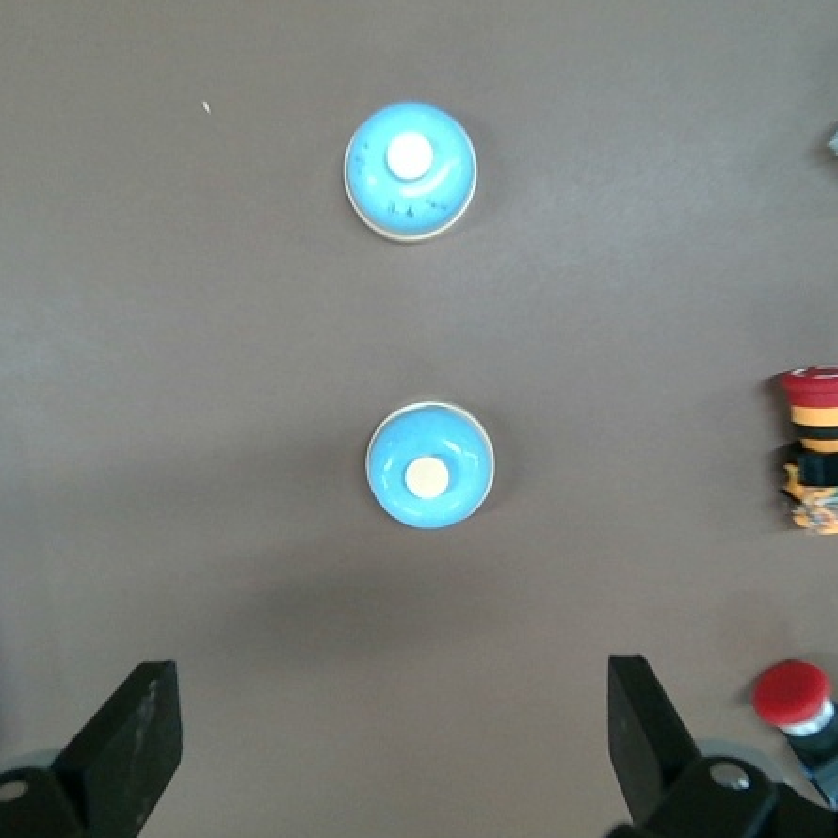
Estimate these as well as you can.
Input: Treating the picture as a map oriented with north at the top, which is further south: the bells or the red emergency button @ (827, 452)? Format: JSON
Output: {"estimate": "the red emergency button"}
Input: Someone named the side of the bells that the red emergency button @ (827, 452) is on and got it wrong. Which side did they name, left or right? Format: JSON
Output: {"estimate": "left"}
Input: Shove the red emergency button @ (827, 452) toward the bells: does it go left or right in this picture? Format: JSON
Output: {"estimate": "left"}
